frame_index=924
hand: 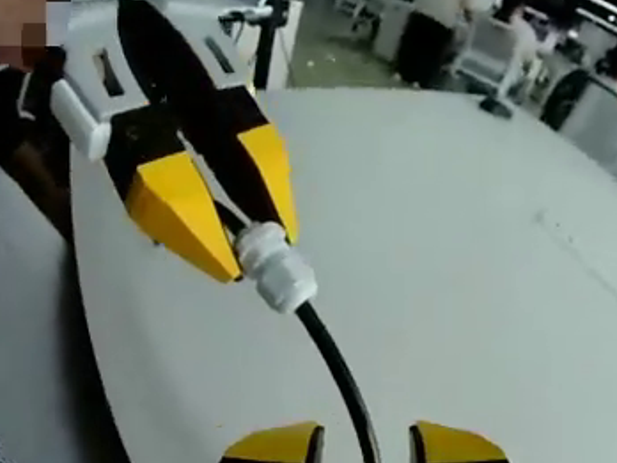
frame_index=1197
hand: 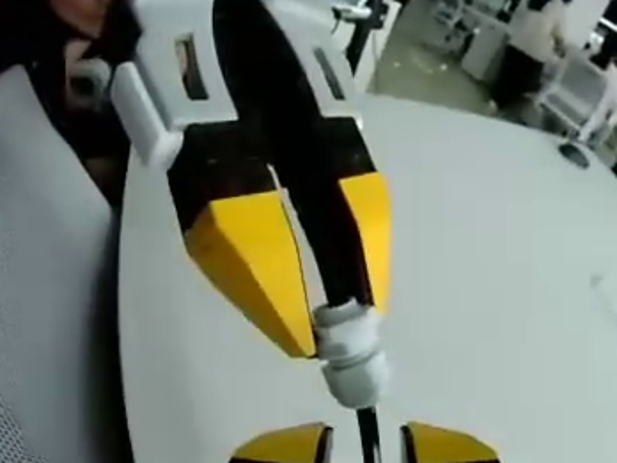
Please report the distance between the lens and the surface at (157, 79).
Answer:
8.6 centimeters.
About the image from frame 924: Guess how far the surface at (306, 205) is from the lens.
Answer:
40.9 centimeters.
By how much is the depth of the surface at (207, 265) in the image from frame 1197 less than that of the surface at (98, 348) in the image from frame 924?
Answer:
14.2 centimeters.
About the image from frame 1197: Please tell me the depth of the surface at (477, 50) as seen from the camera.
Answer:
345.5 centimeters.
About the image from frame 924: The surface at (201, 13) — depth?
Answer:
15.4 centimeters.
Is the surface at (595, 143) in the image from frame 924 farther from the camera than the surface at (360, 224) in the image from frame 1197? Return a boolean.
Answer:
True
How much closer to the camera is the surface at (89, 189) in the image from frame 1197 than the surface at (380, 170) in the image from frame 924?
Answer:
20.4 centimeters.
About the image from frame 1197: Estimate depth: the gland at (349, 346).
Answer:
10.1 centimeters.
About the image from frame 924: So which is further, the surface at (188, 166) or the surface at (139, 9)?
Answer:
The surface at (139, 9).
